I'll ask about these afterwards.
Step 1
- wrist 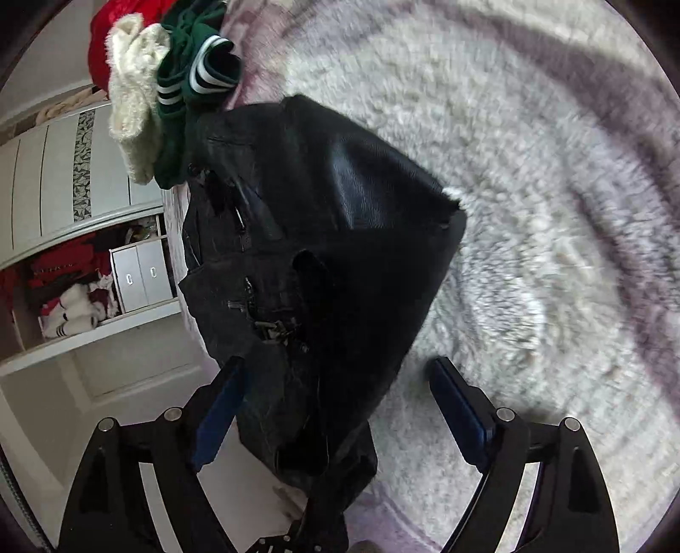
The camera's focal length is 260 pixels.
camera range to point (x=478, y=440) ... 2 inches.
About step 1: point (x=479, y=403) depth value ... 3 inches.
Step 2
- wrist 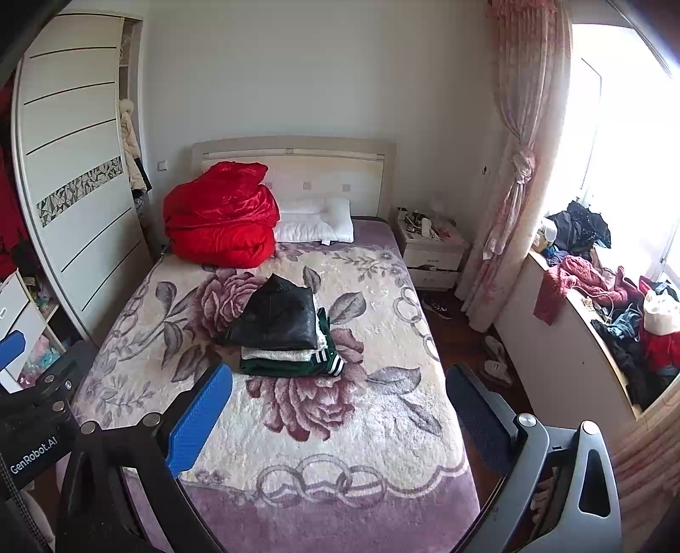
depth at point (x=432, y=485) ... 25 inches.
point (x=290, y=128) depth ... 60 inches.
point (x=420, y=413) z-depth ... 33 inches.
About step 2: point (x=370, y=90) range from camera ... 53 inches.
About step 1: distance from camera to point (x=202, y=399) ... 3 inches.
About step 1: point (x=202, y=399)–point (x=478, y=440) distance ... 3 inches.
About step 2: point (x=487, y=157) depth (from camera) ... 63 inches.
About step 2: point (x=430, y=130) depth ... 60 inches.
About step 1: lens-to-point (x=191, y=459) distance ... 2 inches.
